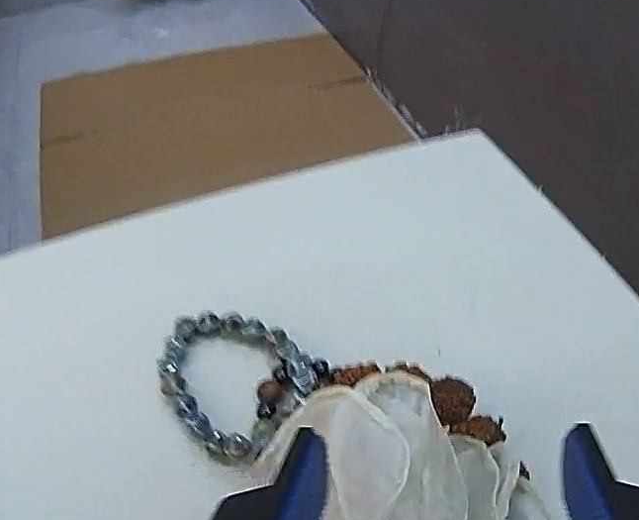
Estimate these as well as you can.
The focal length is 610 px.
Can you see whether point (460, 428) or point (359, 99) is farther from the camera? Tell me briefly.
Point (359, 99) is further away.

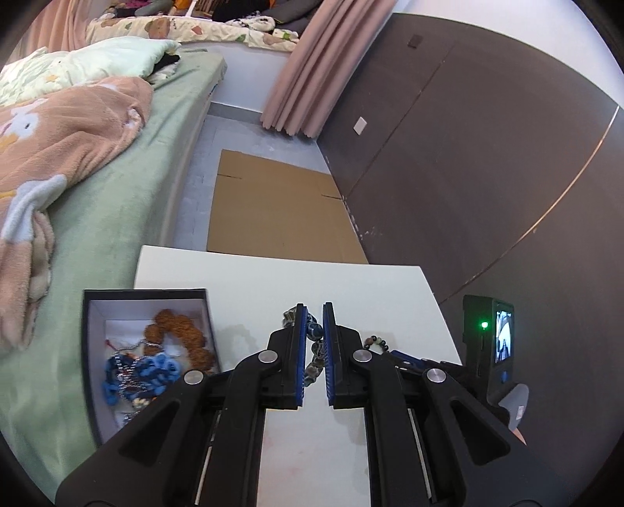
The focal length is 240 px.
Can you see whether point (504, 194) or point (129, 212) is farther from the camera? Tell me briefly.
Point (504, 194) is further away.

